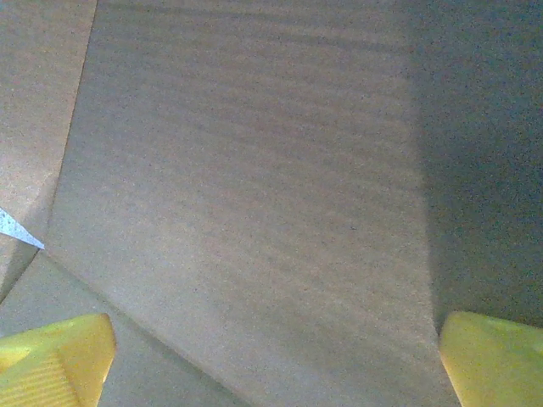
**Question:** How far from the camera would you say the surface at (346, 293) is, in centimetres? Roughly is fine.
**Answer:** roughly 11cm

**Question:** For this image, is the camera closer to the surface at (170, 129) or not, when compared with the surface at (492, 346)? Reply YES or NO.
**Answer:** NO

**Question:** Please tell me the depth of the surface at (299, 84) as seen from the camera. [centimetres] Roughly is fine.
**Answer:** roughly 12cm

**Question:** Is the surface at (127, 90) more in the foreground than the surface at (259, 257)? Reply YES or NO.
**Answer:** NO

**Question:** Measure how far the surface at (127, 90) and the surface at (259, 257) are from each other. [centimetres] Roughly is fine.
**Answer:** roughly 11cm

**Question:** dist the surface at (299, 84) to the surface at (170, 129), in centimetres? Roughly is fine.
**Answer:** roughly 6cm

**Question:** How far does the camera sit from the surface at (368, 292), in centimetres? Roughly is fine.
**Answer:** roughly 11cm

